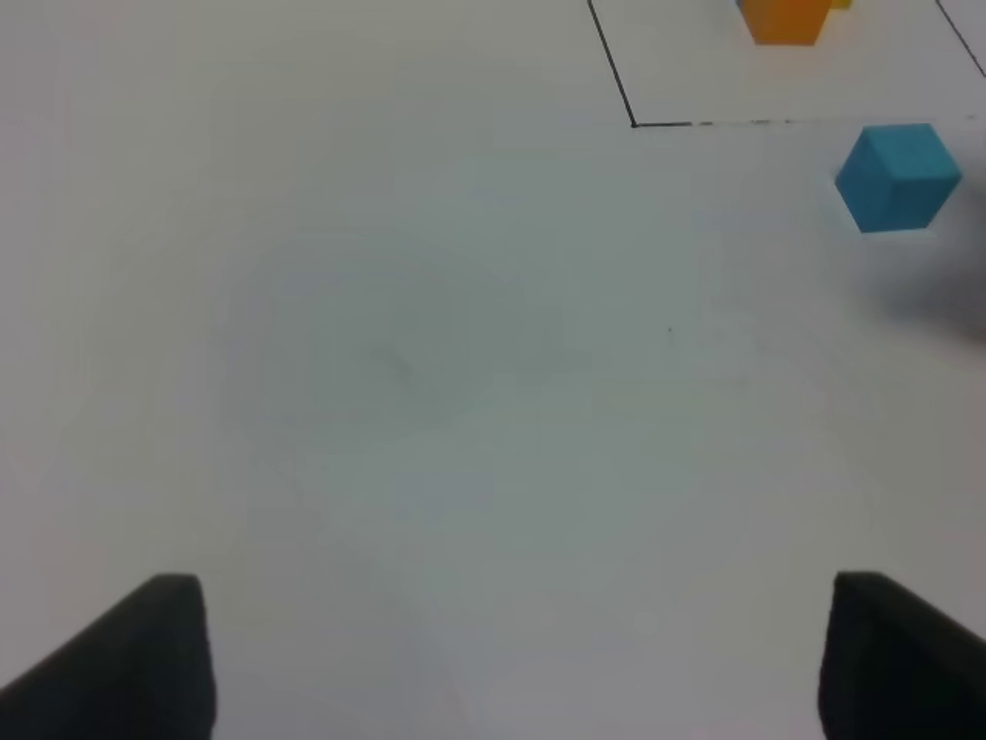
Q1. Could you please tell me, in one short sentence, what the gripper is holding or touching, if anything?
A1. The gripper isn't holding anything.

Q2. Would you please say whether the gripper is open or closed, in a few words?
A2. The gripper is open.

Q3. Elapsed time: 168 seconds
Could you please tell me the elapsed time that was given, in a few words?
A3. 168 seconds

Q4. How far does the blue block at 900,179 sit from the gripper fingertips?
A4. 16.2 in.

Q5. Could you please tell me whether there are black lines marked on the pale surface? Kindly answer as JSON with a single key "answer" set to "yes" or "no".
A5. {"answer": "yes"}

